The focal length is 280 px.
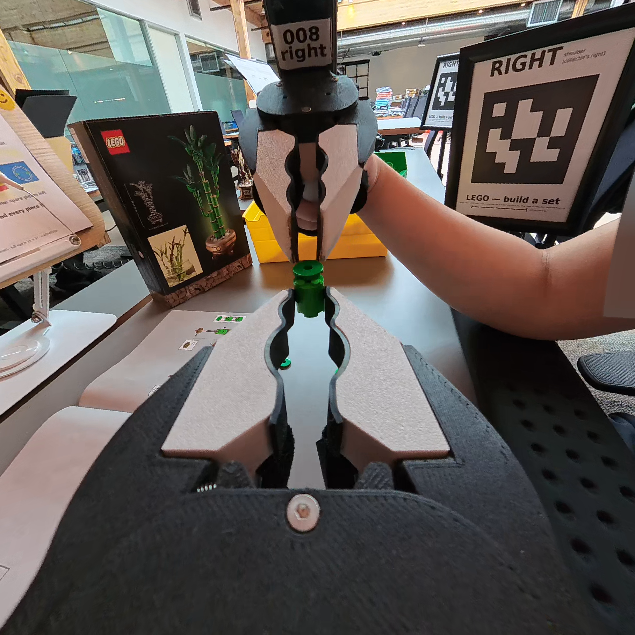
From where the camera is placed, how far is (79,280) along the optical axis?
77.72 inches

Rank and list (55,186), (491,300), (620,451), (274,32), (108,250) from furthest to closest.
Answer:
1. (108,250)
2. (55,186)
3. (491,300)
4. (620,451)
5. (274,32)

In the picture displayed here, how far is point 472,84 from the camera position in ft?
1.669

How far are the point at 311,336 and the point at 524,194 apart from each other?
0.509 m

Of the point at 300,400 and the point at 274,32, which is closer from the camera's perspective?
the point at 274,32

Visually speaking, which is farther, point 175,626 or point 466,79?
point 466,79

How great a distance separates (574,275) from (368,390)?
0.312 m

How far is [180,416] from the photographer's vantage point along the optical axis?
7.1cm

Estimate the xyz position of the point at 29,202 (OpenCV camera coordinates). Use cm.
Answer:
(-35.0, -13.9, 33.4)

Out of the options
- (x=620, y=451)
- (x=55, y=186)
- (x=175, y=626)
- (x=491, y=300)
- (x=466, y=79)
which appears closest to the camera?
(x=175, y=626)

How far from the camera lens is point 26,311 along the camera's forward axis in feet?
5.167

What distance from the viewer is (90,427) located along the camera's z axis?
0.276 metres

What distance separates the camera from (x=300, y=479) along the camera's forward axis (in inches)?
9.39

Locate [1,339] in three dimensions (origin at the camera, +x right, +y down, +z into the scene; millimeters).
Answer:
(-482, 34, 419)

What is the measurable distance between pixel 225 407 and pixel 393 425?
43 millimetres

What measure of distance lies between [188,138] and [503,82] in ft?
1.736

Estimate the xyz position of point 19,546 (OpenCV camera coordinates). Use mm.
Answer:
(-226, 174, 209)

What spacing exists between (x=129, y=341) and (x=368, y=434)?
1.453 feet

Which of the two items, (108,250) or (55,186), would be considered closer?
(55,186)

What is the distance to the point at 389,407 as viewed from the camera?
74 mm

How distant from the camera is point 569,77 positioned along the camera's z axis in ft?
1.426

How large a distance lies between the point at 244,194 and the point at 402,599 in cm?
106.3

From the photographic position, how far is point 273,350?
97 mm
